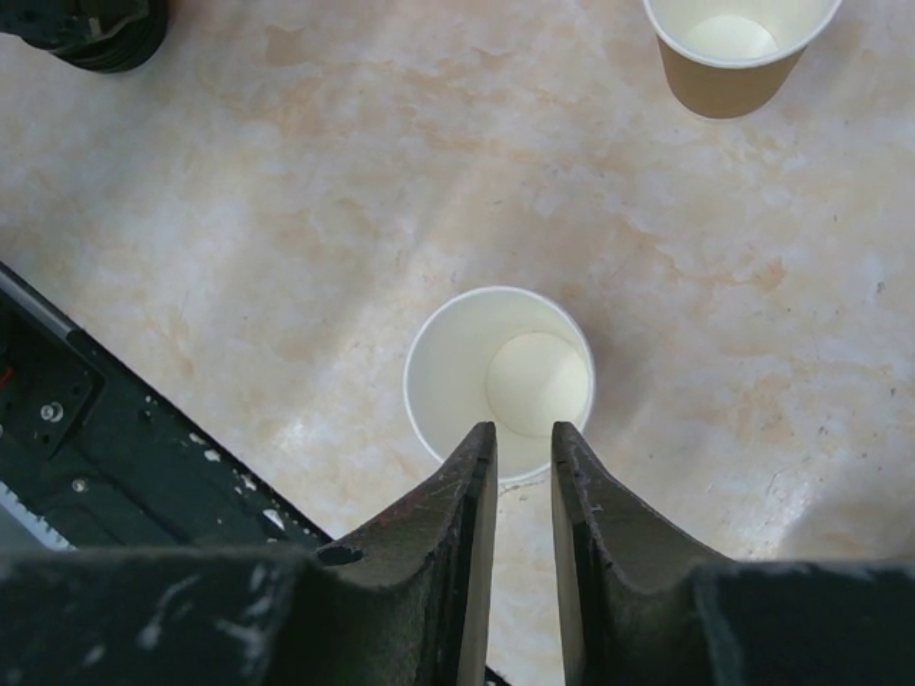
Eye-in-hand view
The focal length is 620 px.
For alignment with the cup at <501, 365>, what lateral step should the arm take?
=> left: 19 millimetres
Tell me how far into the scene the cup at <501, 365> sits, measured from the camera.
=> roughly 370 millimetres
